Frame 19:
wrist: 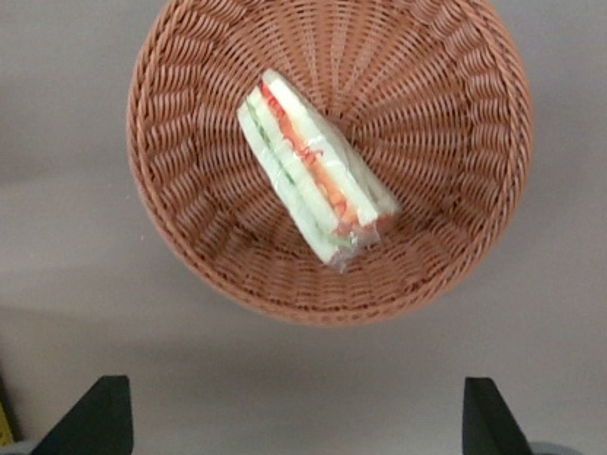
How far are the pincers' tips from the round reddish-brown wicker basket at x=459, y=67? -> 32.2 centimeters.
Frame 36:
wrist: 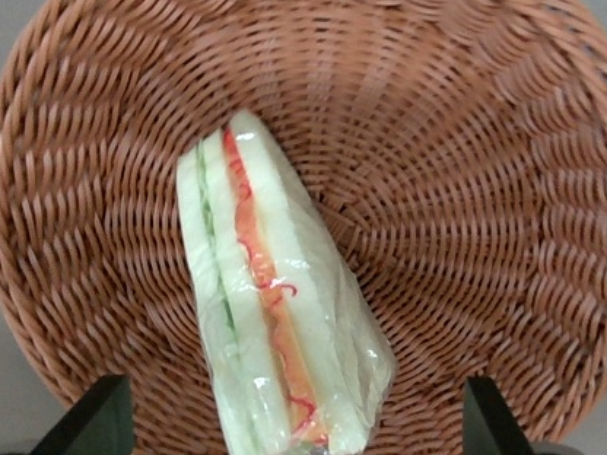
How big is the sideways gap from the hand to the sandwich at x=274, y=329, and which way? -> 1.2 centimeters to the left.
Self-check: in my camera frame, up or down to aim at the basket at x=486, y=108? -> Up.
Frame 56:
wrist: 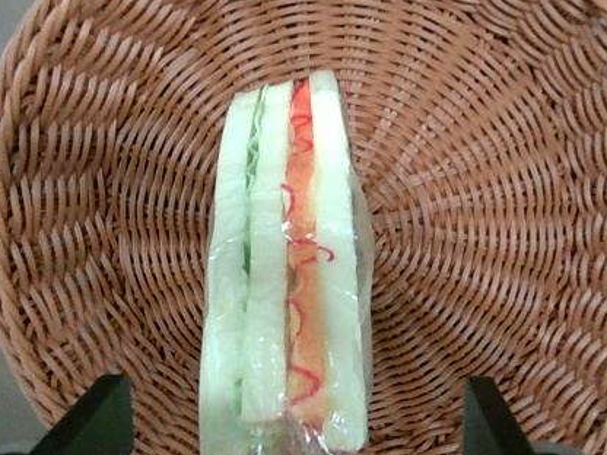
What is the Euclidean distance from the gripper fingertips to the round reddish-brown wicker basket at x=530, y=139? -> 15.4 centimeters.
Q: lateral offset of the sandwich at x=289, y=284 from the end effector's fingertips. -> 0.5 centimeters to the left.
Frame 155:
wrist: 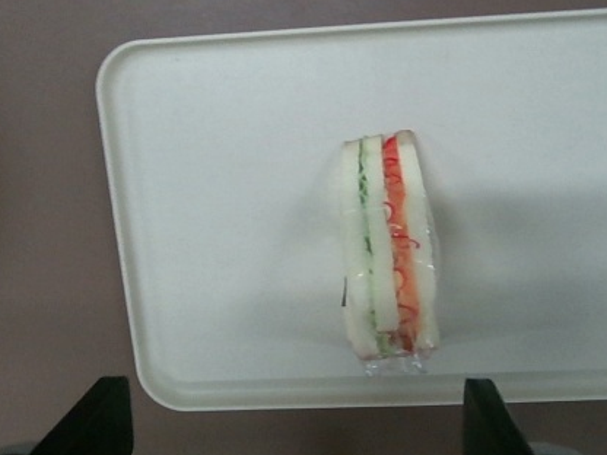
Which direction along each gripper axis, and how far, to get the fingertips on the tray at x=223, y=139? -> 6.8 centimeters to the left, then 5.9 centimeters up, then 23.5 centimeters forward.
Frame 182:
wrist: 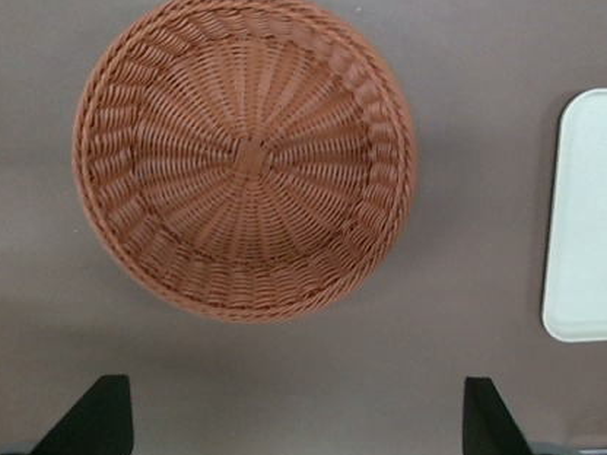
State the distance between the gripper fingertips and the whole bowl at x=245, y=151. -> 37.9 centimeters.
